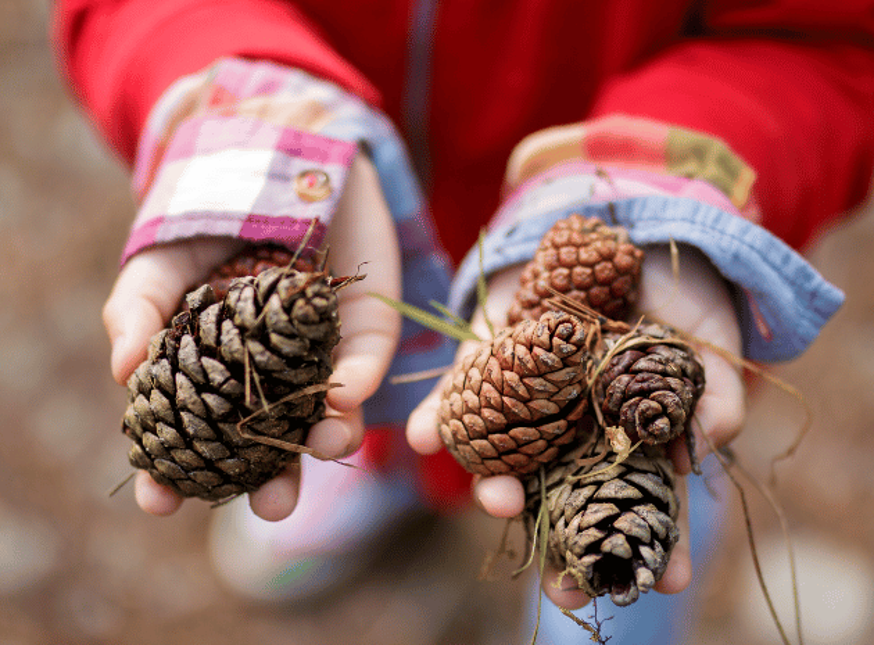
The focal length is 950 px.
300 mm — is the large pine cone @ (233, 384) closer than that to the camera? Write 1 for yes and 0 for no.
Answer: 1
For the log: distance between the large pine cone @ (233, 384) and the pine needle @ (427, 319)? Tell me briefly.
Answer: The straight-line distance between the large pine cone @ (233, 384) and the pine needle @ (427, 319) is 64 mm.
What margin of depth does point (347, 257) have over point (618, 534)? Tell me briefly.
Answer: The depth of point (347, 257) exceeds that of point (618, 534) by 65 mm.
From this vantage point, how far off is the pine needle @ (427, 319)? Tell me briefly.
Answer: The camera is separated from the pine needle @ (427, 319) by 276 mm.
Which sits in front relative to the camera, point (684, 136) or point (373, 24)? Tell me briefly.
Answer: Of point (684, 136) and point (373, 24), the lower depth value goes to point (684, 136).
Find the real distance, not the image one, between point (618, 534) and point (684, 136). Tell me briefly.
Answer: The distance separating point (618, 534) and point (684, 136) is roughly 133 mm.
